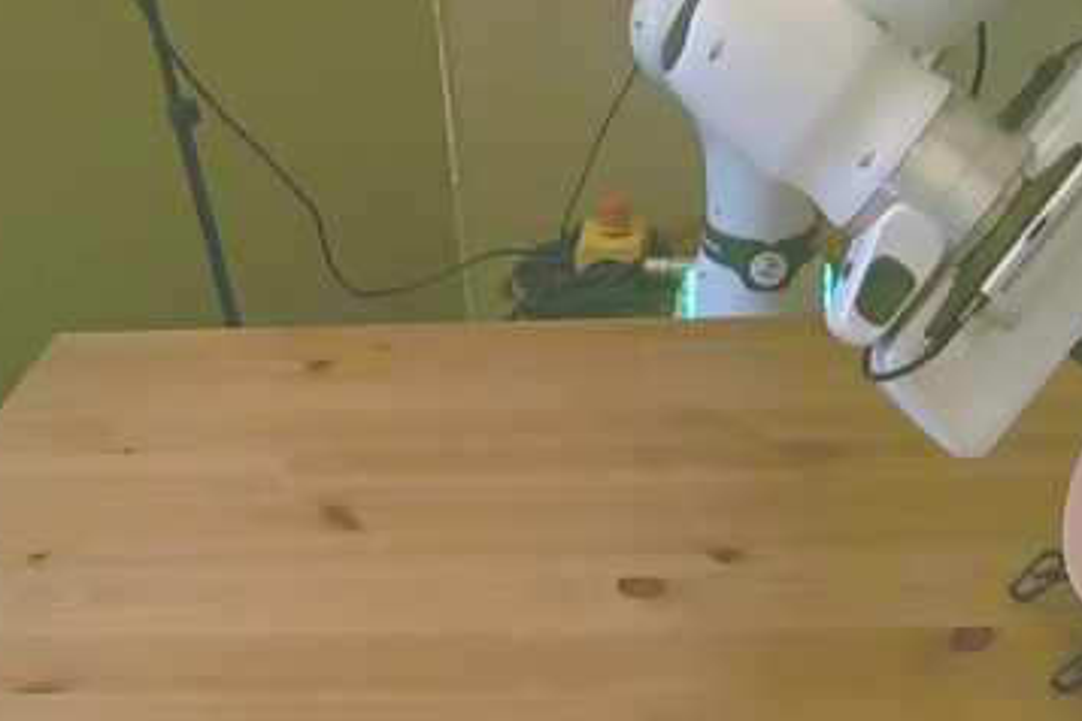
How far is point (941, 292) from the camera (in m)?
0.569
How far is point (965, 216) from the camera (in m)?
0.552
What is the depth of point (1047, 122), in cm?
57.4
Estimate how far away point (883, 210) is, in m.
0.561
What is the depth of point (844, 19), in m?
0.557
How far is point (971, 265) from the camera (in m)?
0.573
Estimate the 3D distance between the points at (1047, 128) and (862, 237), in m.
0.099
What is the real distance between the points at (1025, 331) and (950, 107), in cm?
11.4
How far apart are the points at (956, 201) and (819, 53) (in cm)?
9.2
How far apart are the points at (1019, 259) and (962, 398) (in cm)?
7.2
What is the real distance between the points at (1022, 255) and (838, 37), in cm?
13.8
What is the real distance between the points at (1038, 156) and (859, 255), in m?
0.094
